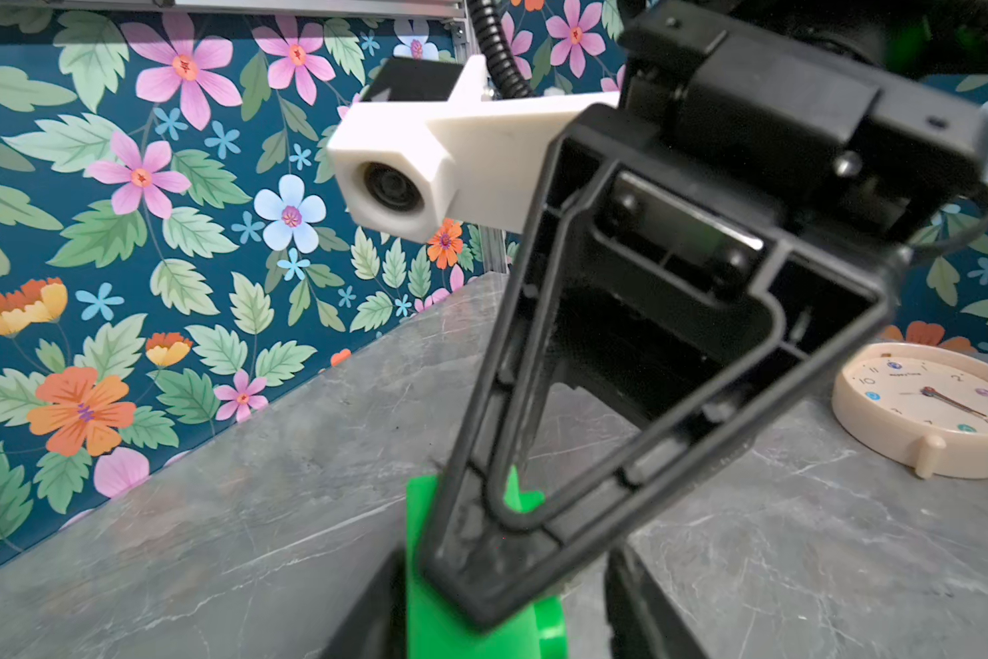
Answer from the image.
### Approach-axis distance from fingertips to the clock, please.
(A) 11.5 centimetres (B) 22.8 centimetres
(B) 22.8 centimetres

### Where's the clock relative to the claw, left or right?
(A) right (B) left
(A) right

